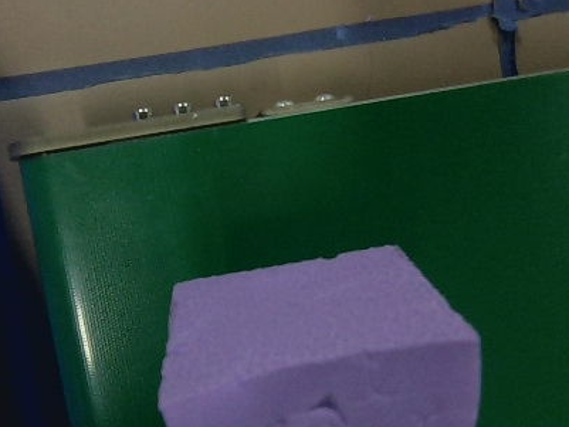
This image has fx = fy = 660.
1. Is the purple block at (318,417) further back in the scene than pixel (202,206)? Yes or no?
No
2. I wonder if pixel (285,24) is further away from the camera than pixel (227,204). Yes or no?
Yes
3. How far does pixel (85,389) lie from the point of view of this shot? Tell me briefly.
205 mm, roughly.
4. How far does pixel (112,254) lie from the point of view of this shot? Tell me briefly.
About 203 mm.
